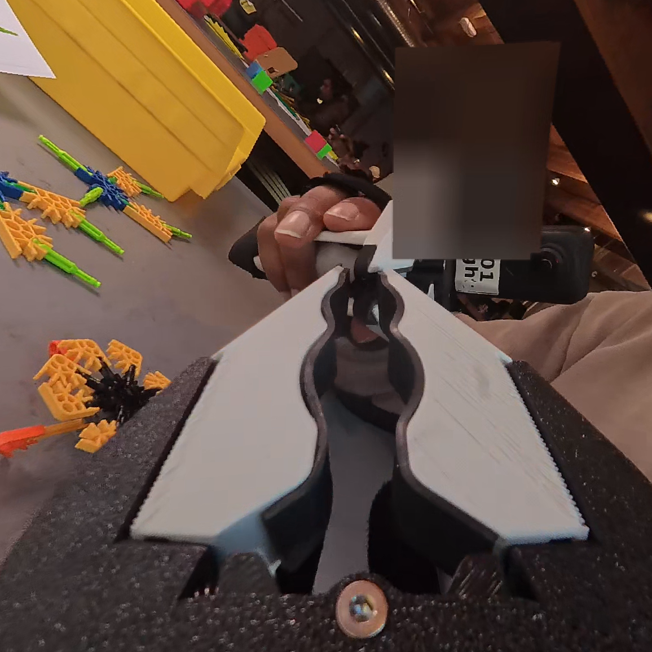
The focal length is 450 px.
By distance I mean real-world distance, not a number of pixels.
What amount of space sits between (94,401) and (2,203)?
14.2 centimetres

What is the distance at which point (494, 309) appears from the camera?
105.77 inches

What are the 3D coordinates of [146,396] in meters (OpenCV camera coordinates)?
(-0.073, 0.029, 0.199)

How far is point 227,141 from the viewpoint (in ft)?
1.33

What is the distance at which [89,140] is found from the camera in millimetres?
404

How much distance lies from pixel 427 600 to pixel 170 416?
2.13 inches

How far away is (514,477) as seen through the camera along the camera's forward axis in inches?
2.74

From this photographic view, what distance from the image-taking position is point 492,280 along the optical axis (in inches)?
10.76

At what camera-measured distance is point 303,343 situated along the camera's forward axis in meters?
0.10

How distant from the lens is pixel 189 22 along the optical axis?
627 mm

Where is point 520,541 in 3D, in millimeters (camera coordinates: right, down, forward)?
(28, 30, 61)

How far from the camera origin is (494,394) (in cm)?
8.5

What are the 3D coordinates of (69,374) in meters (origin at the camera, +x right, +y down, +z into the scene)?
(-0.092, 0.018, 0.177)

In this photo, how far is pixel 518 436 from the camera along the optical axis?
0.08 m
